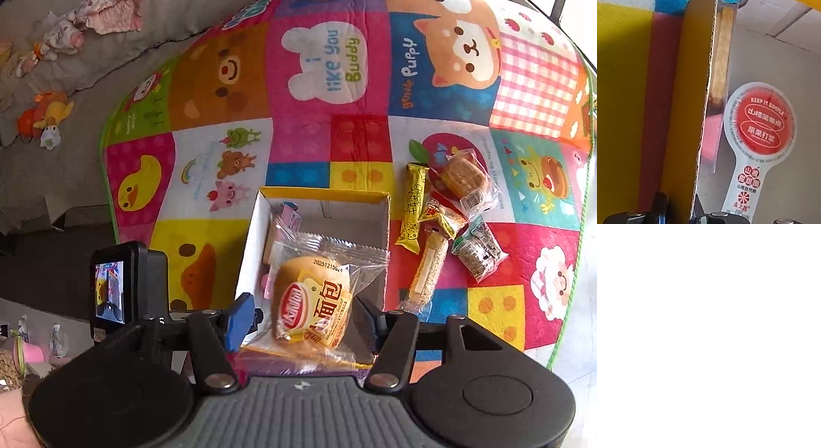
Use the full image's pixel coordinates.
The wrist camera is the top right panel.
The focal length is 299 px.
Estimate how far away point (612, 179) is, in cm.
18.3
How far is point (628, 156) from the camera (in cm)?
18.9
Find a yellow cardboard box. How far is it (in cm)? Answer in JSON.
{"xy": [697, 89], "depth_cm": 13.8}
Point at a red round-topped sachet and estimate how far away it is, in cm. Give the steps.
Position in the image: (758, 137)
Edges: (758, 201), (760, 82)
Size in the image = √((760 - 758)² + (201 - 82)²) = 119 px
True size ≈ 8.6 cm
Depth = focal length · true size / size in the image = 299 · 8.6 / 119 = 21.6 cm
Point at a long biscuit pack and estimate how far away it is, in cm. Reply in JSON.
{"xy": [723, 53], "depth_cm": 18.2}
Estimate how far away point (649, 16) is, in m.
0.210
